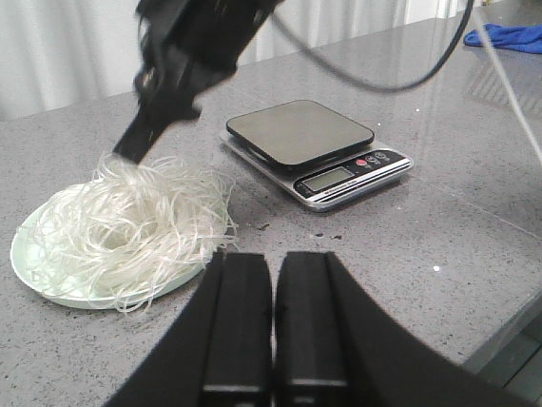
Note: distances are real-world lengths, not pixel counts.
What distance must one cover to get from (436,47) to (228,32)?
30.77 inches

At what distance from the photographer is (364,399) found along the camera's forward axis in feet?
0.232

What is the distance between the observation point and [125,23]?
73.6 cm

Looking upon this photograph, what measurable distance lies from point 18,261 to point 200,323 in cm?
36.3

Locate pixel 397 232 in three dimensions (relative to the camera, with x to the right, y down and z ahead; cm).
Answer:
(11.9, 2.7, 43.9)

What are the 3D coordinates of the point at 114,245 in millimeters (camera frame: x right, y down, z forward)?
(-123, 33, 371)

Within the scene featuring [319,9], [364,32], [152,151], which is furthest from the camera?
[364,32]

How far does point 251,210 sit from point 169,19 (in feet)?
0.749

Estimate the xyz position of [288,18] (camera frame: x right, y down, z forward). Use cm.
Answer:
(3.5, -37.1, 91.8)

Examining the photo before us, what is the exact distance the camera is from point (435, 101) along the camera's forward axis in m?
0.705

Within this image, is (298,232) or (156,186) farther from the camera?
(298,232)

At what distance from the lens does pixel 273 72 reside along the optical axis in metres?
0.845

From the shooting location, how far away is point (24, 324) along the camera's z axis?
35.9 centimetres

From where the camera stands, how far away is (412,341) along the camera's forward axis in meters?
0.078

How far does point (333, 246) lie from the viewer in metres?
0.424

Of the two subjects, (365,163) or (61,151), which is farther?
(61,151)

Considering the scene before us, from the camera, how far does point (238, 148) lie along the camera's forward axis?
552 mm

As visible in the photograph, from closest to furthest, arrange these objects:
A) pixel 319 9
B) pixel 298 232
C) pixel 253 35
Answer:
pixel 253 35 → pixel 298 232 → pixel 319 9

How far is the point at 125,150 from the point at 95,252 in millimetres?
85

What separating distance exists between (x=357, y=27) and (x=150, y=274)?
0.846 metres

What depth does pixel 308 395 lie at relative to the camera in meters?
0.078

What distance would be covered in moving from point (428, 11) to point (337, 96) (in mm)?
561

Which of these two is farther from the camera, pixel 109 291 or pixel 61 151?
pixel 61 151
